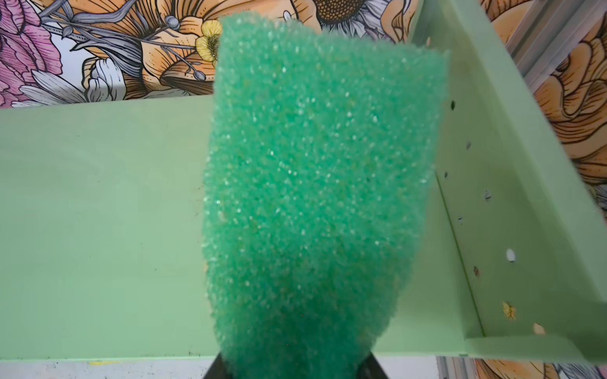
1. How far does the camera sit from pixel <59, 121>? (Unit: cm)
23.1 cm.
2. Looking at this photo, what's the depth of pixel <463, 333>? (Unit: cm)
14.7 cm.
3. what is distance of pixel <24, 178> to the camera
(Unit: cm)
20.5 cm.
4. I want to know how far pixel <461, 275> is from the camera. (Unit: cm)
16.1 cm.
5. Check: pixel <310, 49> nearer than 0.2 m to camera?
Yes.
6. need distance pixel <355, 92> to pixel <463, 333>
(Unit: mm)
145 mm.
